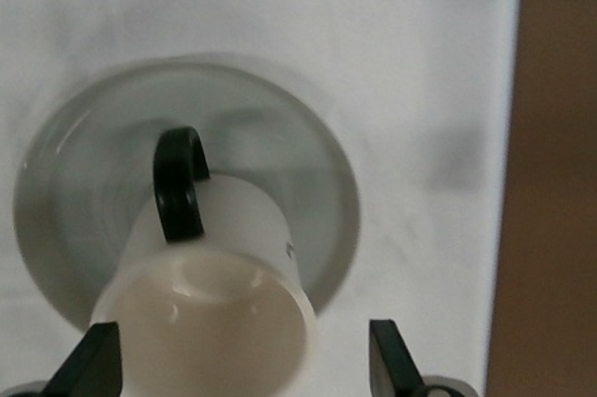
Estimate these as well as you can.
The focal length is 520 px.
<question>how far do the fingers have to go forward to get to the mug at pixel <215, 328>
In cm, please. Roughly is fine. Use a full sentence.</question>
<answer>To be level with the mug at pixel <215, 328>, the gripper must still advance 11 centimeters.</answer>
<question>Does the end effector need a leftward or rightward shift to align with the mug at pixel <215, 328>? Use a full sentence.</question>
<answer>To grasp the mug at pixel <215, 328>, the jaws have to slide left.</answer>
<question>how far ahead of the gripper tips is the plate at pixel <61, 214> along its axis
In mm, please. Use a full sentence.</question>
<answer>The approach depth from the fingertips to the plate at pixel <61, 214> is about 122 millimeters.</answer>
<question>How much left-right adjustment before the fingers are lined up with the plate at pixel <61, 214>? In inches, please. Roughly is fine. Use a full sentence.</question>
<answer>The lateral shift required before the jaws line up with the plate at pixel <61, 214> is 4 inches to the left.</answer>
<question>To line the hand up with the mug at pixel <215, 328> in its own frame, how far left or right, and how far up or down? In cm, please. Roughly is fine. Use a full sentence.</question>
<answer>It's 2 centimeters to the left and 5 centimeters down in the gripper's frame.</answer>
